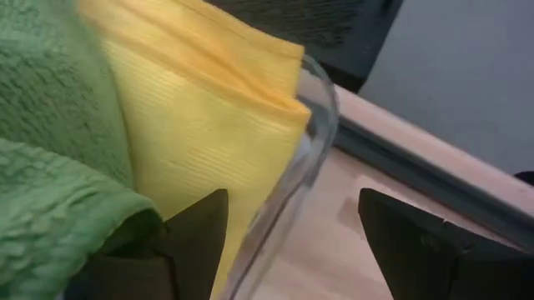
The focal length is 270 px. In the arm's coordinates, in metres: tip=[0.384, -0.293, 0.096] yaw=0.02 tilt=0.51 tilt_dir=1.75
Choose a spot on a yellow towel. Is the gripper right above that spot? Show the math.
Yellow towel: at (208, 108)
Where the gripper would land: (294, 194)
Error right in the picture ≈ -0.039 m
Error up in the picture ≈ 0.039 m
Picture right, in the arm's axes = (cos(yaw), sin(yaw)) = (cos(0.02), sin(0.02)) = (1.000, 0.020)
Picture up, in the arm's axes = (-sin(yaw), cos(yaw)) = (-0.020, 1.000)
Move = error right * picture right + error up * picture up = -0.039 * (1.000, 0.020) + 0.039 * (-0.020, 1.000) = (-0.040, 0.038) m
Target = tip + move = (0.384, -0.293) + (-0.040, 0.038) = (0.344, -0.255) m
Distance to move = sqrt((-0.040)^2 + 0.038^2) = 0.055 m
Lined up (within 0.02 m)? 0.055 >= 0.02, so no
